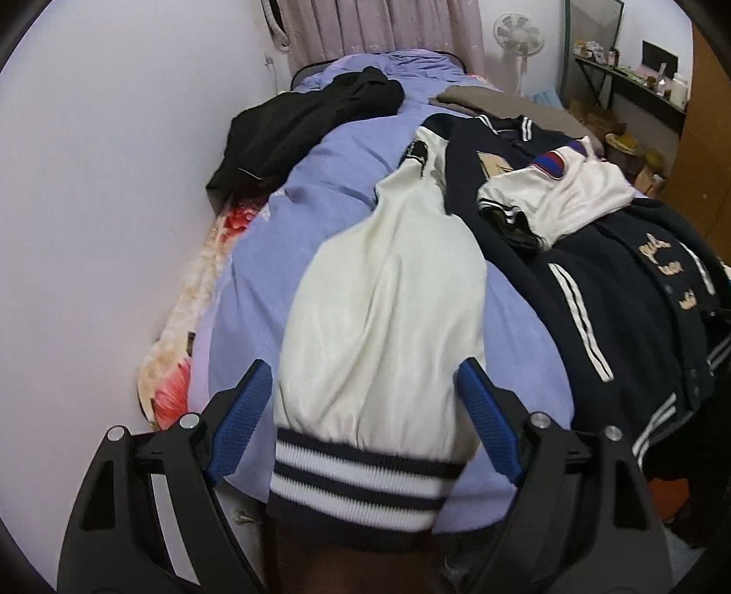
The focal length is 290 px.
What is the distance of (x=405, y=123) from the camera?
0.48 metres

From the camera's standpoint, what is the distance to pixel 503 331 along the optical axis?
17.1 centimetres

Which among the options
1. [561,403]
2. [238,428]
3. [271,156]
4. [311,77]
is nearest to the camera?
[238,428]

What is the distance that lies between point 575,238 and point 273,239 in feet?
1.26

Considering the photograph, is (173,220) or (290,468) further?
(173,220)

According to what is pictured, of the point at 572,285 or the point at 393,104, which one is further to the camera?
the point at 393,104

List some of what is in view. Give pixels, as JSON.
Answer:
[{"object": "bed", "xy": [346, 188]}]

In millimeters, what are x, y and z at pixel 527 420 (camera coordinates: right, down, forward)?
(49, 38, 70)

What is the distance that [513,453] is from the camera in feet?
0.20

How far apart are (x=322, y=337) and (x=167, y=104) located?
0.64 metres

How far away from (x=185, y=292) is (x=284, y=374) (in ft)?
1.40

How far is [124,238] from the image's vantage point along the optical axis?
1.041 feet

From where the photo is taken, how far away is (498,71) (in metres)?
1.34

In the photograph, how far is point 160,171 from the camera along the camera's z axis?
0.40 meters

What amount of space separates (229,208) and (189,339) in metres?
0.43

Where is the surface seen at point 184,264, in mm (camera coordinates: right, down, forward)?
(-355, -63, 473)

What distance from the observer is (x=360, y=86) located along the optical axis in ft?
1.83

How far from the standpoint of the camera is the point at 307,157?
0.44 m
